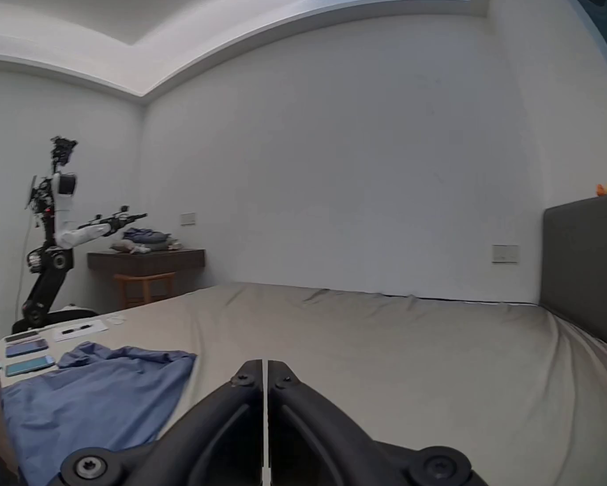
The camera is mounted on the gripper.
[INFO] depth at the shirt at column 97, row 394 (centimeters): 31.8
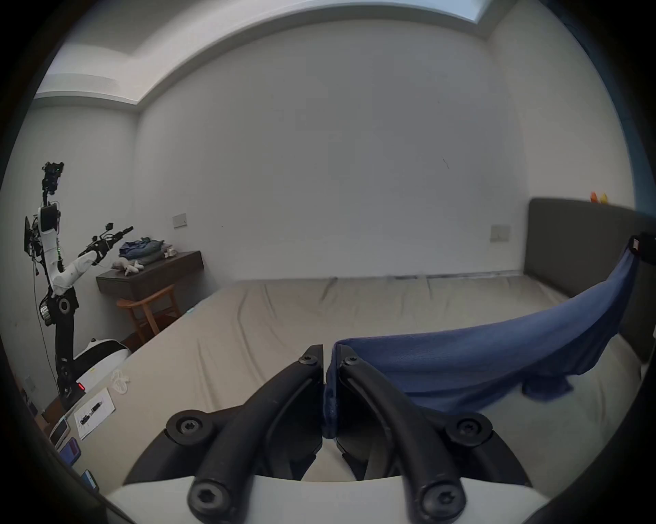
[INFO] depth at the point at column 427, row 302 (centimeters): 75.6
